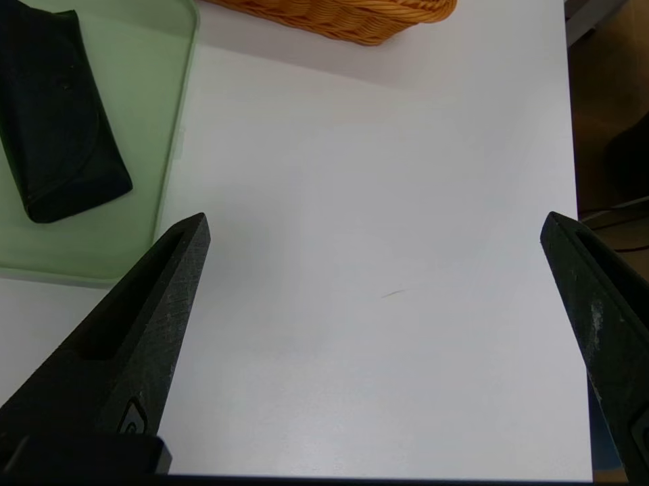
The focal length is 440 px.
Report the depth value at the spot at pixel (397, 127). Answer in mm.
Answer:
Maybe 428mm.
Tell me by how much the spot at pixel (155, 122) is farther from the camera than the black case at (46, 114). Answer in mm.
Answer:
Approximately 54mm.
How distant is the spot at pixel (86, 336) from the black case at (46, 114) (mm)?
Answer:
roughly 306mm
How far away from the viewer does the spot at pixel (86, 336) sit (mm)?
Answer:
Depth: 78mm.
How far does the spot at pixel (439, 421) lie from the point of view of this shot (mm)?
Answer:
Around 366mm.
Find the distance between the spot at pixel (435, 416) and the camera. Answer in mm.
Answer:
366mm from the camera.
